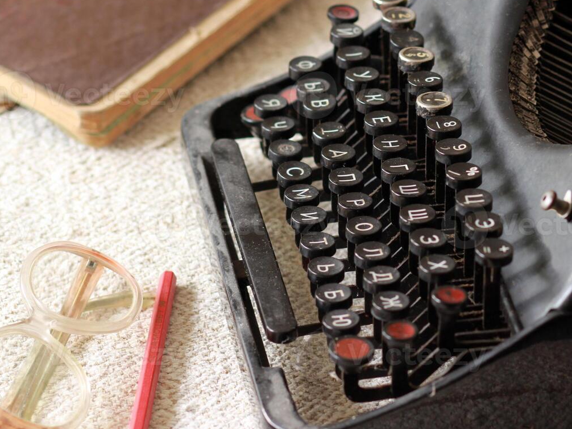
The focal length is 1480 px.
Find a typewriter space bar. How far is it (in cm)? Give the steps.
Position in the image: (253, 242)
Edges: (220, 140), (285, 340)
Span in pixels = sqrt((285 - 220)^2 + (340 - 140)^2) = 210 px
Real span: about 10.9 cm
Depth = focal length * real span / span in pixels = 1480 * 10.9 / 210 = 76.8 cm
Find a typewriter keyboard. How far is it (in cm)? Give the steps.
Position in the image: (382, 203)
Edges: (339, 7), (422, 380)
Span in pixels = sqrt((422 - 339)^2 + (380 - 7)^2) = 382 px
Real span: about 19.3 cm
Depth = focal length * real span / span in pixels = 1480 * 19.3 / 382 = 74.8 cm
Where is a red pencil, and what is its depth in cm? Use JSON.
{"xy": [146, 386], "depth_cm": 74.4}
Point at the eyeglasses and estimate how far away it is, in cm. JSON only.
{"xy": [39, 353], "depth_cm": 76.1}
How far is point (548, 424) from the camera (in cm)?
68.8
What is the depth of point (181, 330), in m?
0.792
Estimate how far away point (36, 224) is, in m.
0.873
